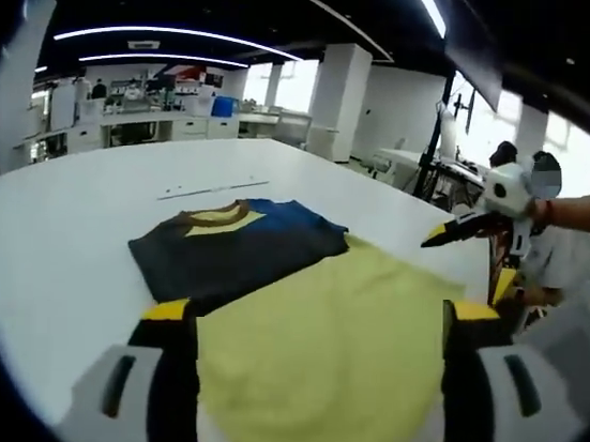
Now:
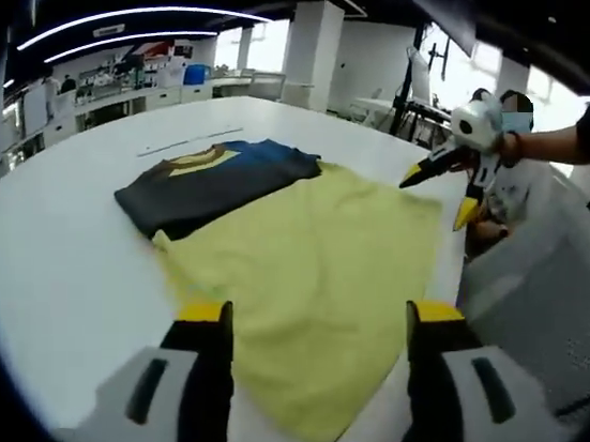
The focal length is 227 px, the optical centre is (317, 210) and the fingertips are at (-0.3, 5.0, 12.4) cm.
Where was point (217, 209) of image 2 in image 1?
[237, 288]
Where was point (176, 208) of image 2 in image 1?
[192, 279]
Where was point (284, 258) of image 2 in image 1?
[305, 353]
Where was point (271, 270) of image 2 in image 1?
[291, 366]
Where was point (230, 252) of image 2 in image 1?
[248, 341]
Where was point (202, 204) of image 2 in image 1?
[221, 279]
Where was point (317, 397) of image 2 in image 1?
out of view
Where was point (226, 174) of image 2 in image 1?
[248, 243]
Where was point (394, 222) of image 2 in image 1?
[418, 311]
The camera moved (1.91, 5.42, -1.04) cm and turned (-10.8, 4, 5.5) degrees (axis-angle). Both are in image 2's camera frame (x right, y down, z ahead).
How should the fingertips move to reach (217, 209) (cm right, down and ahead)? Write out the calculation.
In image 1: (237, 288)
Lens distortion: too large to triangulate
Estimated depth ≈ 25.1 cm
Right of the camera ≈ -11.8 cm
Down from the camera ≈ -0.2 cm
Offset = (right, down, depth) - fingertips = (-11.8, -0.2, 25.1) - (-0.3, 5.0, 12.4) = (-11.5, -5.2, 12.7) cm
Would the fingertips close on that exact spot? no
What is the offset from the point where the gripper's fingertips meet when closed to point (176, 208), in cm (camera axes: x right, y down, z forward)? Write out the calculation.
In image 1: (192, 279)
Lens distortion: too large to triangulate
Estimated depth ≈ 23.4 cm
Right of the camera ≈ -16.9 cm
Down from the camera ≈ -0.3 cm
Offset = (right, down, depth) - fingertips = (-16.9, -0.3, 23.4) - (-0.3, 5.0, 12.4) = (-16.6, -5.3, 11.0) cm
Would the fingertips close on that exact spot? no
